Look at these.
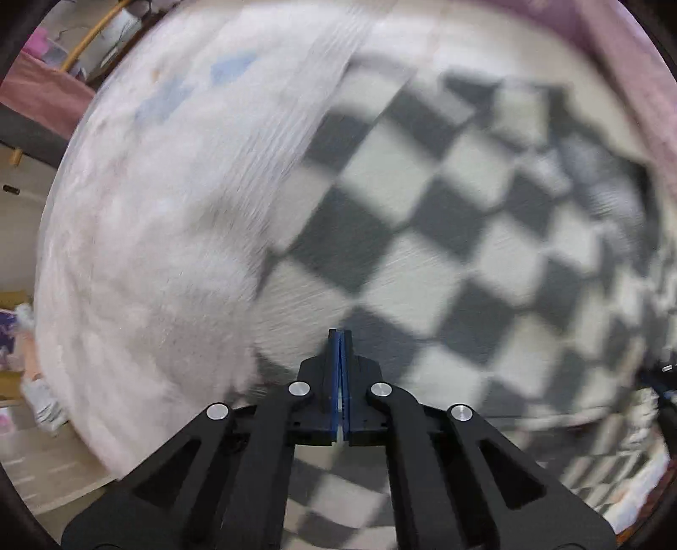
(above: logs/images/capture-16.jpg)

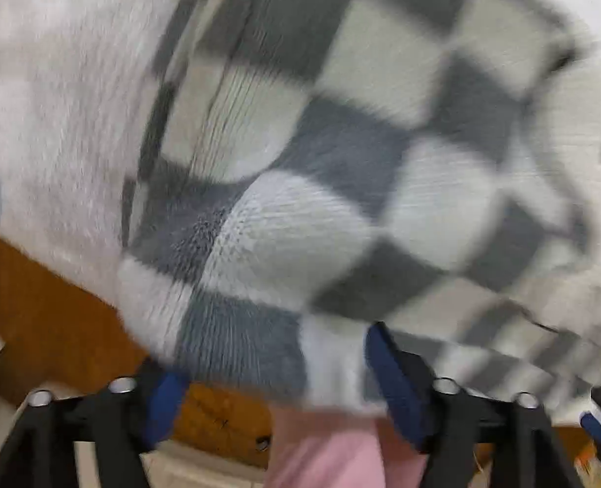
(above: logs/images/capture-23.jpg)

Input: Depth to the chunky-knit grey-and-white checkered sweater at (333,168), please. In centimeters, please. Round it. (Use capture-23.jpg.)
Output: 13
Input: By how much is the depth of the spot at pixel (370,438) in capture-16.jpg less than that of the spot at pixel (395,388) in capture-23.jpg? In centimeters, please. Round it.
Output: 3
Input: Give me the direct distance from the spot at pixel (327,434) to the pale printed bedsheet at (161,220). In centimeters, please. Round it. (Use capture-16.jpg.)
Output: 15
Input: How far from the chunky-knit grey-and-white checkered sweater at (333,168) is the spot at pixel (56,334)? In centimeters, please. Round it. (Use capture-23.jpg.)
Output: 123
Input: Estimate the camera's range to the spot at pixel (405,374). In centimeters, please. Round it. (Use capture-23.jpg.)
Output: 9
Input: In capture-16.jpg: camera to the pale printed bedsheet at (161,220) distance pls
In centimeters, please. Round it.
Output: 13
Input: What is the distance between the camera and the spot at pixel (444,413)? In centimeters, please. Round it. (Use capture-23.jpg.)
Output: 7
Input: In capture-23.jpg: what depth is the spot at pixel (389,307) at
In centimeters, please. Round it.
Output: 14
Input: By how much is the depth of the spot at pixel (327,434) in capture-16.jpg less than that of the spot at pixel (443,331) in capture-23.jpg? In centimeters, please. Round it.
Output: 10
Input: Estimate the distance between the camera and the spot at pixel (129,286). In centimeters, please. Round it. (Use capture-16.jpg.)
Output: 13
